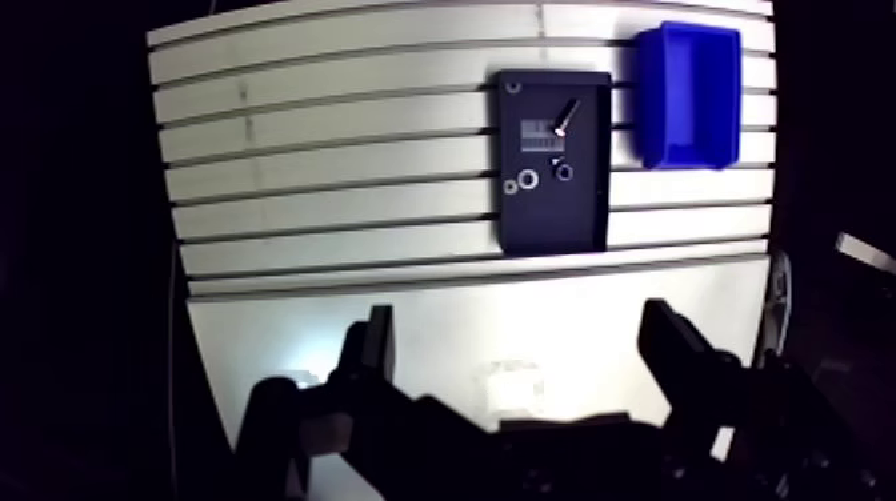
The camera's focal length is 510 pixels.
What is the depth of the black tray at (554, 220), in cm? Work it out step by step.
Real span ≈ 13.8 cm
Edges: (492, 163), (610, 163)
Span in the image = 610 - 492 = 118 px
Distance = focal length · real span / span in the image = 510 · 13.8 / 118 = 59.6 cm
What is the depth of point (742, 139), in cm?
56.1
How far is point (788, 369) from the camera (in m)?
0.112
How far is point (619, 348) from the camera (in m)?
0.641
